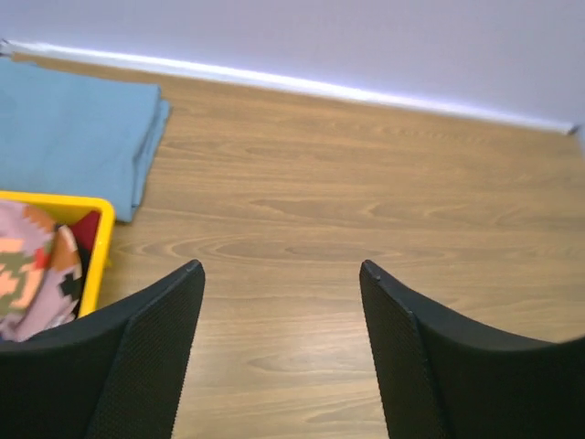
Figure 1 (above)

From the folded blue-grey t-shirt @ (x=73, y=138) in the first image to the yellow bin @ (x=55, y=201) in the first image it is 12.2 cm.
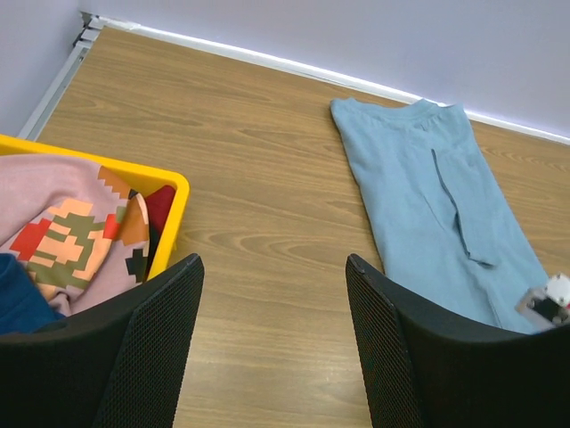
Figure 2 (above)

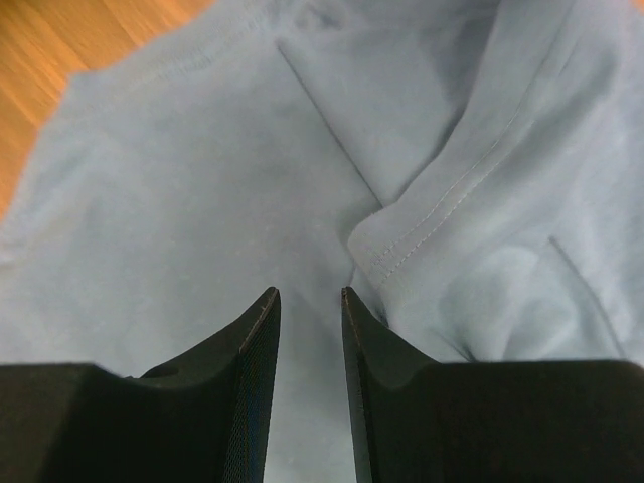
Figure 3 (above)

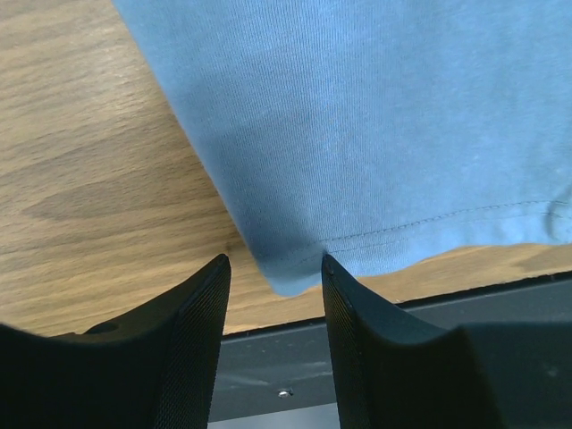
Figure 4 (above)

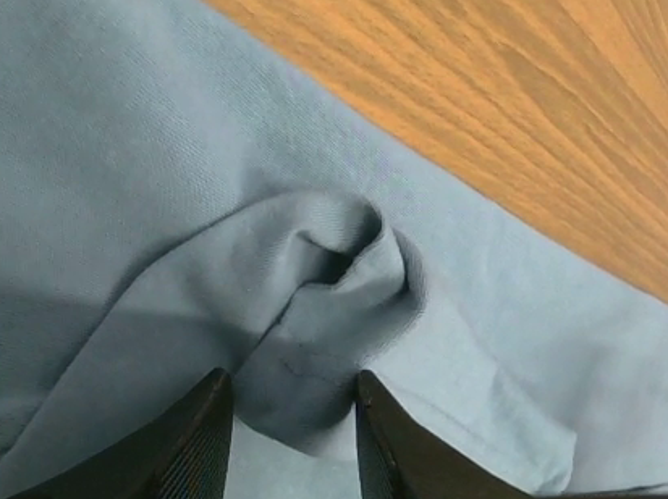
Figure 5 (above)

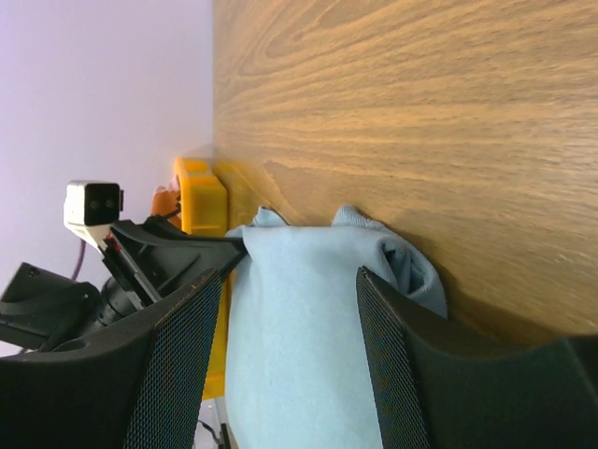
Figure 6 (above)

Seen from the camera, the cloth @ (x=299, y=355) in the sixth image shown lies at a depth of 19.0 cm.
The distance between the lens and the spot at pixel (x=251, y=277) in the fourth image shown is 16.7 cm.
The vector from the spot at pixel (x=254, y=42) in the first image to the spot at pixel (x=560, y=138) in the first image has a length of 69.1 cm.
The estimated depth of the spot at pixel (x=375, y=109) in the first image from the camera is 67.3 cm.
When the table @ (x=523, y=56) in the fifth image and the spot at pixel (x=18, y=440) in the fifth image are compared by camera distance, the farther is the table @ (x=523, y=56) in the fifth image.
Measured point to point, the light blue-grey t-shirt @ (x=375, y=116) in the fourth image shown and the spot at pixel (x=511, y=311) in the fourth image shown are 17.4 cm apart.
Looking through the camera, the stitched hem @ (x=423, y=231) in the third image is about 17.1 cm away.
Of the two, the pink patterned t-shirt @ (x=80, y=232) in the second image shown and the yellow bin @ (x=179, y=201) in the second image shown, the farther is the yellow bin.
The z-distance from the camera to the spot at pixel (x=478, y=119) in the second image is 62.2 cm.
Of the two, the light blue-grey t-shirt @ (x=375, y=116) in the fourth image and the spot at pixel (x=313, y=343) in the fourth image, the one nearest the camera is the light blue-grey t-shirt @ (x=375, y=116) in the fourth image.
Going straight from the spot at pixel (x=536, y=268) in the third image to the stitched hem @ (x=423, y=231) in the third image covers 5.1 cm.
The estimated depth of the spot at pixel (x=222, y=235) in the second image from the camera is 40.2 cm.
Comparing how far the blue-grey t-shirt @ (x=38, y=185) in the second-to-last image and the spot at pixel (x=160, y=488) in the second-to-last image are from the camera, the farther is the blue-grey t-shirt @ (x=38, y=185) in the second-to-last image.
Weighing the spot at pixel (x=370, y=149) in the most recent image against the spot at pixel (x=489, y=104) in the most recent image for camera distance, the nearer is the spot at pixel (x=489, y=104) in the most recent image.
